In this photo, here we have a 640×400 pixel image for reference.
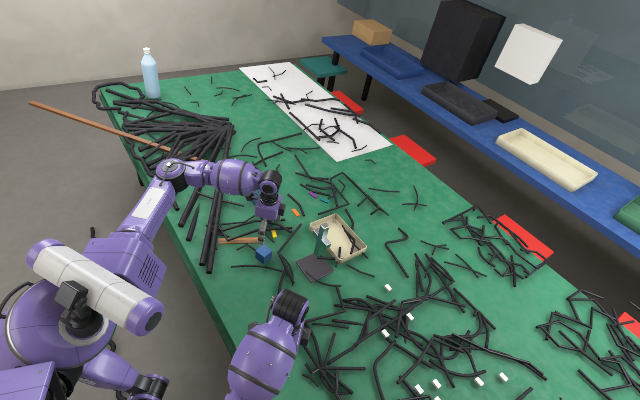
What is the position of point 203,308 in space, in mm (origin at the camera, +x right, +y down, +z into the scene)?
(-681, 634, 2145)

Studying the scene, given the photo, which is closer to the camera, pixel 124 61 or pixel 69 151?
pixel 69 151

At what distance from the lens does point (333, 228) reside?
68.40 inches

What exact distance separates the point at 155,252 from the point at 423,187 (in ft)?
5.670

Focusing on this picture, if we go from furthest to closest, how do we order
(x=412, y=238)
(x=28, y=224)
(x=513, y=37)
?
(x=513, y=37), (x=28, y=224), (x=412, y=238)

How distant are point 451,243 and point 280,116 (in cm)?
133.1

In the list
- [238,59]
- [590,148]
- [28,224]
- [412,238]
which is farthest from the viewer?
[238,59]

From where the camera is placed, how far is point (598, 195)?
2381 mm

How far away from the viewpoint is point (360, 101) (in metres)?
4.397

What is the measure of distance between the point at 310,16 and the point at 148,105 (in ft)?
10.748

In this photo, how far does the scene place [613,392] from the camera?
1.358 m

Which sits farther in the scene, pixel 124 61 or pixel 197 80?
pixel 124 61

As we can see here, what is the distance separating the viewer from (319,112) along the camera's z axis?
8.269 feet

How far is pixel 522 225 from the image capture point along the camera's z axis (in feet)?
10.412

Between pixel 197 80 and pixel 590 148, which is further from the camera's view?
pixel 590 148

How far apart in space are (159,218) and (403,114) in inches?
144.20

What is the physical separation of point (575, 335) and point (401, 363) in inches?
31.22

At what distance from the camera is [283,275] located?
1.485 m

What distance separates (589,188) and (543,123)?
1606 millimetres

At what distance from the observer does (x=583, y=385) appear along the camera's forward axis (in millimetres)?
1359

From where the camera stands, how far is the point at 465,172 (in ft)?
11.931

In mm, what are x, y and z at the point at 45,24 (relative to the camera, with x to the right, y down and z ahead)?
(-2452, -1568, 3278)

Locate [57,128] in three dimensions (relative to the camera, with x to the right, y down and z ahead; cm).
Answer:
(-223.8, -61.0, 312.9)
